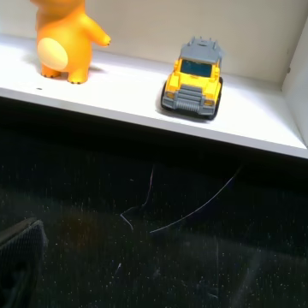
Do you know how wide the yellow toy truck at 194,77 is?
5.3 cm

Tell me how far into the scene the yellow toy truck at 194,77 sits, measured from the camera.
28.5 cm

